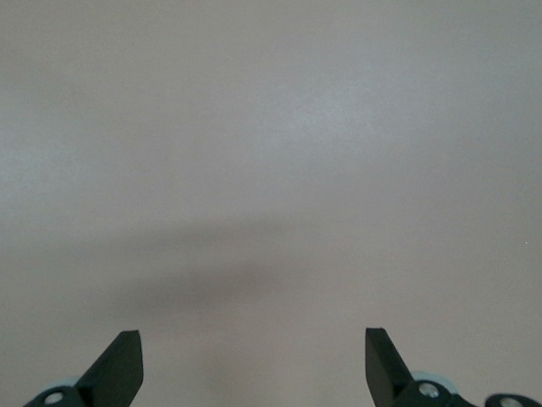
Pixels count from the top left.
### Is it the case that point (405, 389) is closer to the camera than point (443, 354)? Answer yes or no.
Yes

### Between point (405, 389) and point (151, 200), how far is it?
59.0 cm

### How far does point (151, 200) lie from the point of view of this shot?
64.5 cm

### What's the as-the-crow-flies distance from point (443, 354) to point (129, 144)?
64.9 cm

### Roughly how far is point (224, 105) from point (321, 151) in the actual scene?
17.7 cm

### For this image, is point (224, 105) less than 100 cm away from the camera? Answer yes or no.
Yes

